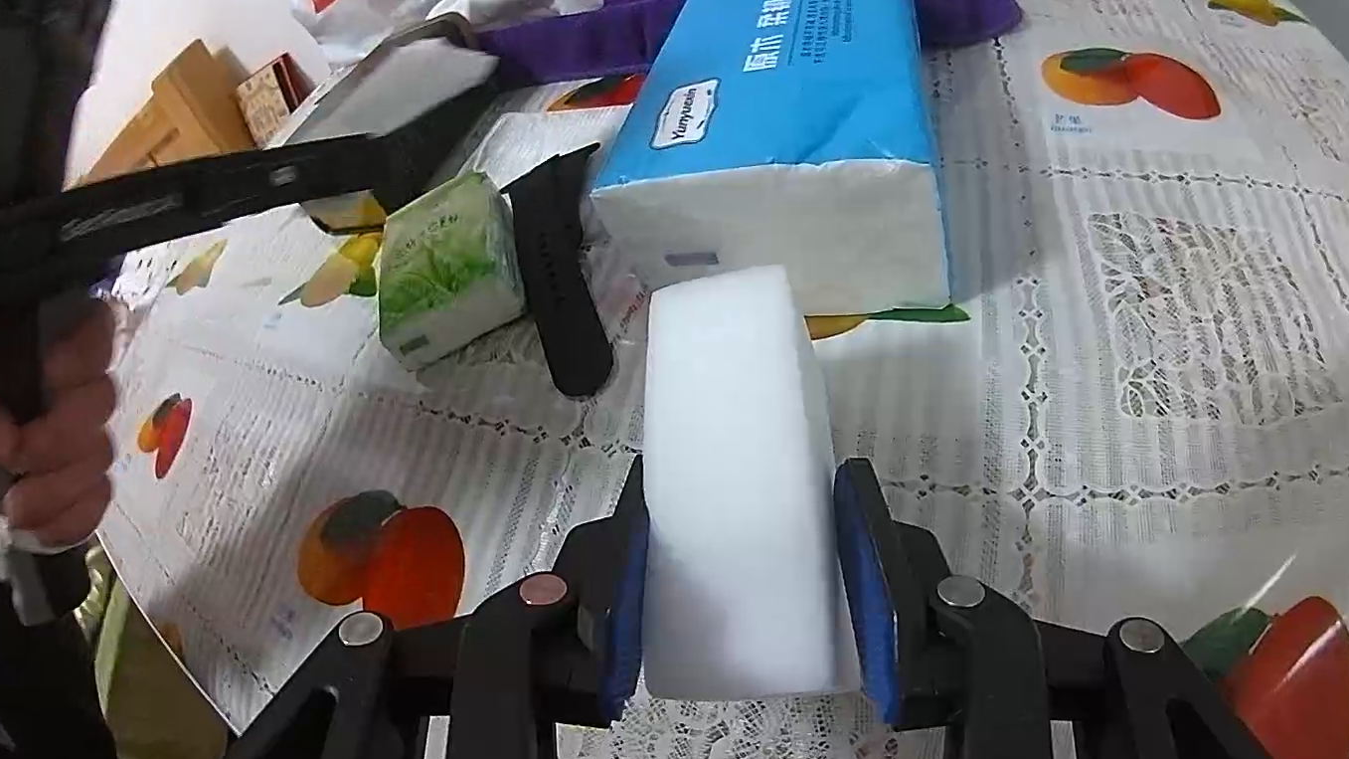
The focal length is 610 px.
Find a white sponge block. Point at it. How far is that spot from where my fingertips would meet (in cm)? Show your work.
Where the fingertips would meet: at (757, 487), depth ≈ 12.9 cm
White sponge block: at (748, 614), depth ≈ 8.6 cm
Ahead = object depth − fingertip depth = 8.6 − 12.9 = -4.3 cm
Right of the fingertips ≈ -0.2 cm
Down from the fingertips ≈ 0.9 cm
Straight-line distance = √(ahead² + right² + down²) = √((-4.3)² + (-0.2)² + 0.9²) = 4.4 cm
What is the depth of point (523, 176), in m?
0.265
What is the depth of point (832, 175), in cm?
13.7
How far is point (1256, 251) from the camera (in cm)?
15.2
